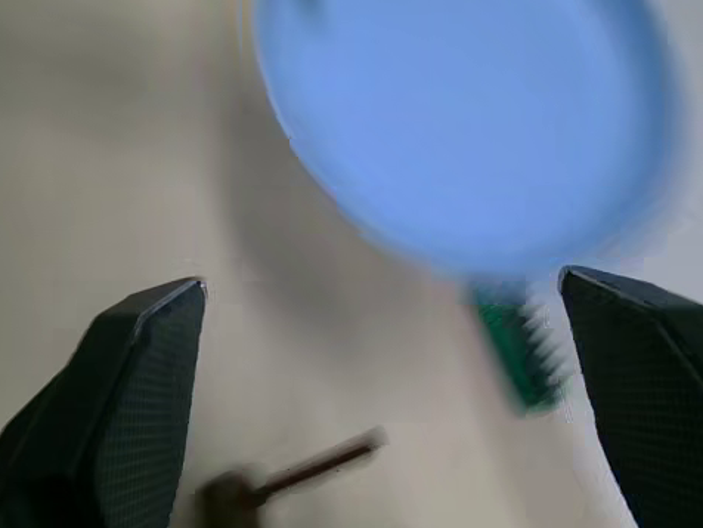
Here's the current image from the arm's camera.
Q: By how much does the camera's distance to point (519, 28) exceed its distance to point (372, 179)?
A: approximately 1.8 inches
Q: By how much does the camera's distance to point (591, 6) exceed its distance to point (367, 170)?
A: approximately 2.3 inches
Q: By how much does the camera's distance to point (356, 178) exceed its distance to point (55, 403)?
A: approximately 6.6 inches
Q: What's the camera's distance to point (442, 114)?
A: approximately 10.0 inches
